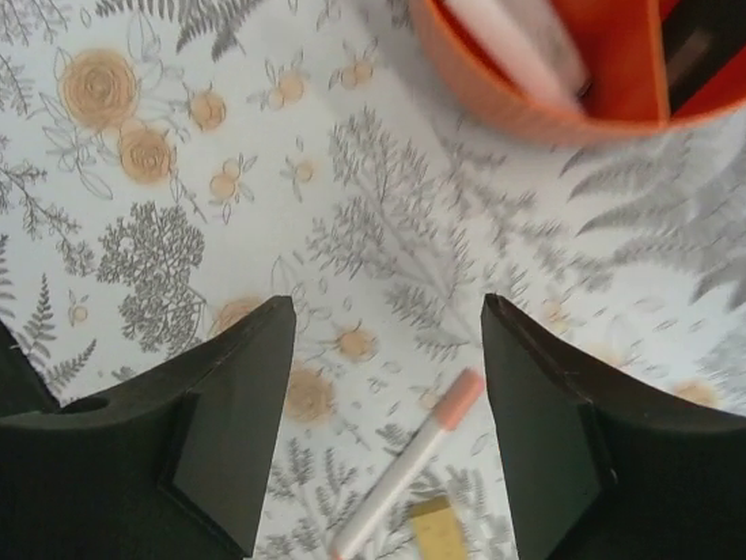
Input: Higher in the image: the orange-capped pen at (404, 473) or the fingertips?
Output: the fingertips
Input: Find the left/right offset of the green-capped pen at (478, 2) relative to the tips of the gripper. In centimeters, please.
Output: right: 2.9 cm
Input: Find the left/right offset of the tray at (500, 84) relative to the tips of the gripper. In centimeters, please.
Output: right: 3.5 cm
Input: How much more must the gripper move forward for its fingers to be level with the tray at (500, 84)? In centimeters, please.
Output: approximately 6.1 cm
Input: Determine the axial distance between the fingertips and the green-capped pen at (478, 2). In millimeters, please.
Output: approximately 85 mm
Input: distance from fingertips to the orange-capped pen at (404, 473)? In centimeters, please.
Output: approximately 16.4 cm
